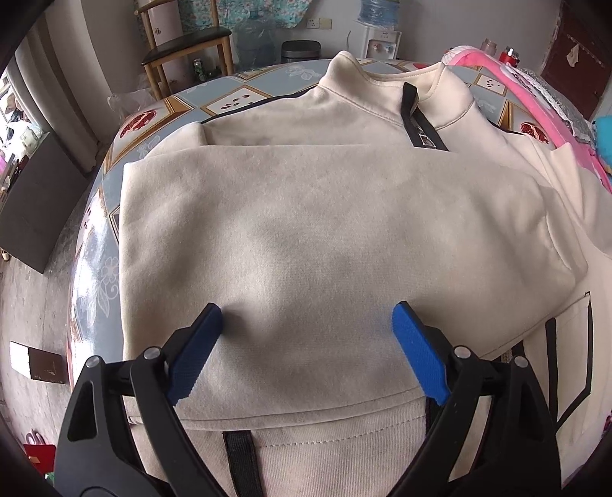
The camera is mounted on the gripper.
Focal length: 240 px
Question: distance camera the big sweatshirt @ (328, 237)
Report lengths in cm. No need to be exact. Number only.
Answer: 14

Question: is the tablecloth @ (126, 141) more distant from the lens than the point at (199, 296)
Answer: yes

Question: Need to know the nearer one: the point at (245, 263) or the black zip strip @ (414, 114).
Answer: point at (245, 263)

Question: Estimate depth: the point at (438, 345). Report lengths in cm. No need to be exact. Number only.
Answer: 7

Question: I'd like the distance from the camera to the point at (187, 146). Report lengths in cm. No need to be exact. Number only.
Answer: 16

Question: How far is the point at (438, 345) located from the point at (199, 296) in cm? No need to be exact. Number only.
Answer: 11

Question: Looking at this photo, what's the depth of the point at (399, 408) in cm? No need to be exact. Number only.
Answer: 9

